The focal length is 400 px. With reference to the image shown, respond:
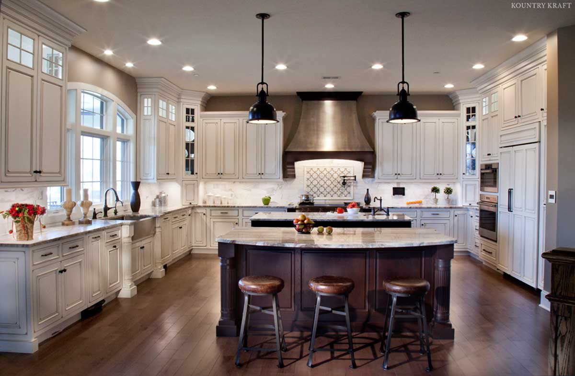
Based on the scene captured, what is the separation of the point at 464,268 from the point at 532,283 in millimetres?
1454

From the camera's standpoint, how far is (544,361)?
3.07 meters

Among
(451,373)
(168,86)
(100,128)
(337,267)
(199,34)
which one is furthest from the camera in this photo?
(168,86)

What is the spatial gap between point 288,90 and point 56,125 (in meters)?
4.21

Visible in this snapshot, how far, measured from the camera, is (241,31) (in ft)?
14.2

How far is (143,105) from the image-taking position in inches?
251

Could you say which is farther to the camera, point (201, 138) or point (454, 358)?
point (201, 138)

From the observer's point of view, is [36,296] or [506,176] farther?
[506,176]

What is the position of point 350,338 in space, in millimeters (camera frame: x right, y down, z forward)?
(479, 1143, 3021)

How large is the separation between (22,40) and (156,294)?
3041 mm

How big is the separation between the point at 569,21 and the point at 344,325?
3.76 m

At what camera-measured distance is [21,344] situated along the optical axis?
323 cm

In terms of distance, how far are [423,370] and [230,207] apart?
4.90 meters

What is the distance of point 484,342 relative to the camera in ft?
11.3

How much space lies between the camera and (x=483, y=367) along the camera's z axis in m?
2.97

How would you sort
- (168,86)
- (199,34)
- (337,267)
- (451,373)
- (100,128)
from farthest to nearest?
(168,86) → (100,128) → (199,34) → (337,267) → (451,373)

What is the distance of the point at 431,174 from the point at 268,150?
3057 mm

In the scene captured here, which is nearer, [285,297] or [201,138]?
[285,297]

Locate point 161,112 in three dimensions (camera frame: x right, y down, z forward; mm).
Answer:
(-2073, -1235, 6531)

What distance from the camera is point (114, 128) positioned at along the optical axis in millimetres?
5574

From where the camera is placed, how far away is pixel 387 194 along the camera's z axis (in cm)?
774

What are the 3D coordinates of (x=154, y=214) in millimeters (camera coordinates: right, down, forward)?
(-1915, 380, 5730)

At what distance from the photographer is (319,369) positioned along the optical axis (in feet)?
9.71
